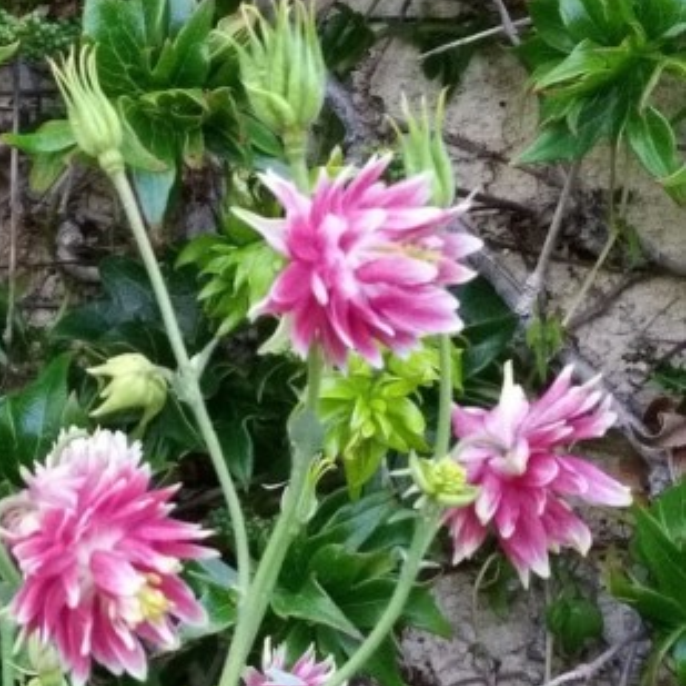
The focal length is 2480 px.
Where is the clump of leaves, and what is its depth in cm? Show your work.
Location: (376, 411)
Edges: (345, 473), (422, 347)
Size in the image = sqrt((422 - 345)^2 + (473 - 347)^2) = 148 px
Actual size ≈ 3.8 cm
Depth = focal length * actual size / size in the image = 2480 * 3.8 / 148 = 63.7 cm
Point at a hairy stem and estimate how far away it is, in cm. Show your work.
Location: (187, 374)
Edges: (120, 169), (245, 591)
Size in the image = sqrt((245 - 120)^2 + (591 - 169)^2) = 440 px
Actual size ≈ 8.8 cm
Depth = focal length * actual size / size in the image = 2480 * 8.8 / 440 = 49.6 cm
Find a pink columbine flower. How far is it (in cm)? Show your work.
Location: (98, 556)
Edges: (74, 429), (120, 673)
Size in the image = sqrt((120 - 74)^2 + (673 - 429)^2) = 248 px
Actual size ≈ 4.7 cm
Depth = focal length * actual size / size in the image = 2480 * 4.7 / 248 = 47.0 cm
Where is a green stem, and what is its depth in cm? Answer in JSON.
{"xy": [236, 664], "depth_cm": 48.3}
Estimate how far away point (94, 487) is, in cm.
46.7
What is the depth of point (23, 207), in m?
0.814
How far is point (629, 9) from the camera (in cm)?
67.4
